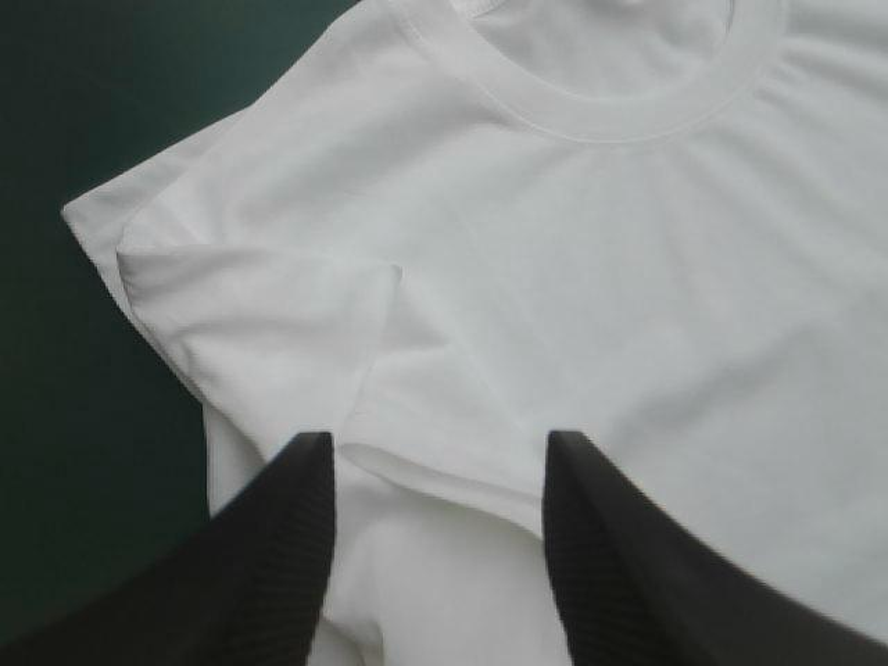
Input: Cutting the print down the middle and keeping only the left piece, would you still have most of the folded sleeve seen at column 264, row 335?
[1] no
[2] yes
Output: 2
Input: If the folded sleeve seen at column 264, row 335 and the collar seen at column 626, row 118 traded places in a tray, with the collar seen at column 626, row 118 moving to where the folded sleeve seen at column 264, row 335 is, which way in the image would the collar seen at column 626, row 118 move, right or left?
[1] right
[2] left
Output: 2
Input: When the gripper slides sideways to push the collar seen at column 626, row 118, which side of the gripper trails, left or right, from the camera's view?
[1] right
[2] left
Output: 2
